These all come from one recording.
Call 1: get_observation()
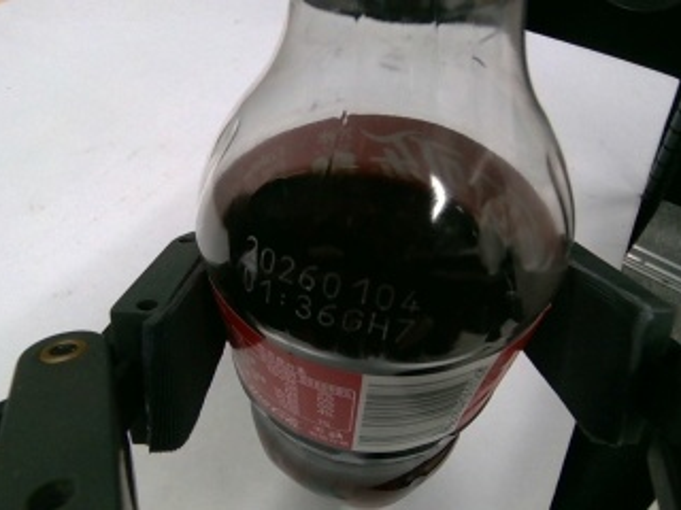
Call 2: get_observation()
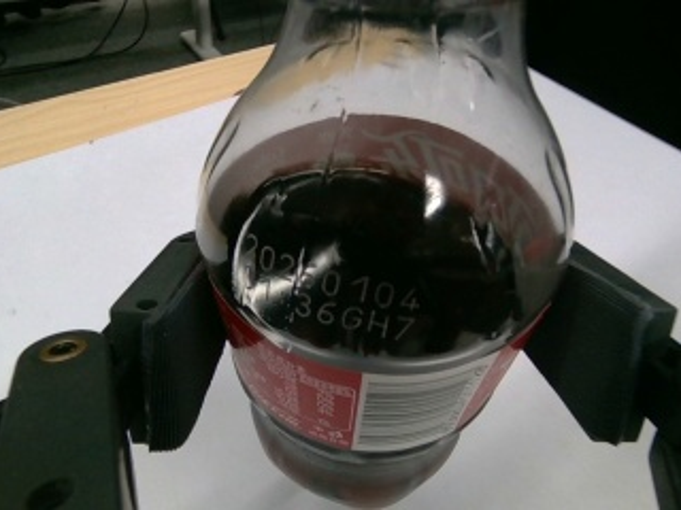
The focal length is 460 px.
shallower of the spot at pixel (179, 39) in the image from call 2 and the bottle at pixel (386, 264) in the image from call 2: The bottle at pixel (386, 264) in the image from call 2.
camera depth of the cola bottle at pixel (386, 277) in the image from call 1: 7cm.
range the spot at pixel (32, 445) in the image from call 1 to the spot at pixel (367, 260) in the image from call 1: 5cm.
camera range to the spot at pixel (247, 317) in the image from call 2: 7cm.
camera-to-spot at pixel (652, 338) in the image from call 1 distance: 8cm.
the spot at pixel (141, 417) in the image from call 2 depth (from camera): 8cm.
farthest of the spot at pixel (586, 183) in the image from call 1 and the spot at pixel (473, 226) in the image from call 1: The spot at pixel (586, 183) in the image from call 1.
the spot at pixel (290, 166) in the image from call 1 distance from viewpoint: 7cm.
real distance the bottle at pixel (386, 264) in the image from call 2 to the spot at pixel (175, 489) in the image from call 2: 16cm.
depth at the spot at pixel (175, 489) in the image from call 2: 18cm.
